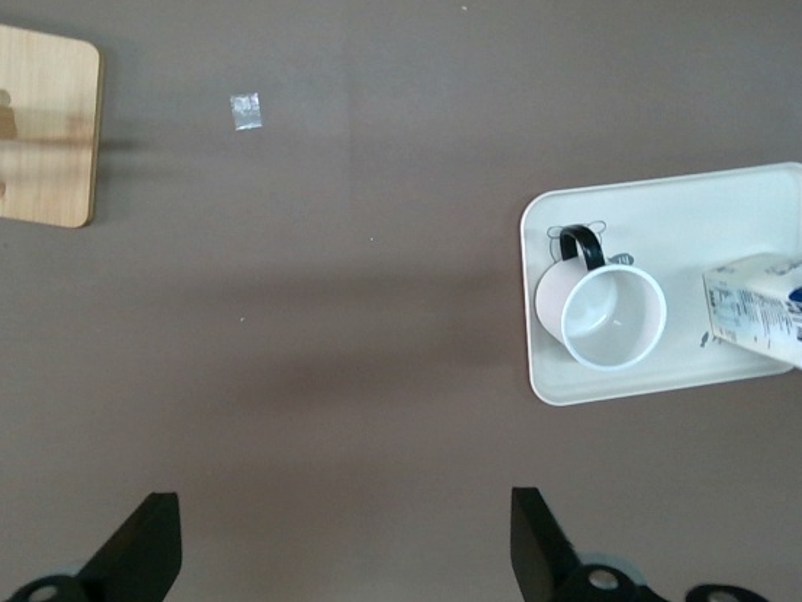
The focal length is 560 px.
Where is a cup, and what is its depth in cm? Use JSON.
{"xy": [604, 309], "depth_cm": 57.1}
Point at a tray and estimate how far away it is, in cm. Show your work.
Location: (688, 225)
Endpoints: (661, 179), (687, 386)
Apparent size = sqrt((687 - 661)^2 + (386 - 179)^2) = 209 px
Physical size ≈ 22.1 cm
Distance from the camera = focal length * physical size / apparent size = 560 * 22.1 / 209 = 59.2 cm
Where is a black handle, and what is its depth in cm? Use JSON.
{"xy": [575, 234], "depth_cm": 50.2}
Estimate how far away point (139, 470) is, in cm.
56.3
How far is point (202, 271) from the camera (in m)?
0.528
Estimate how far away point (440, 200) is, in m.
0.534
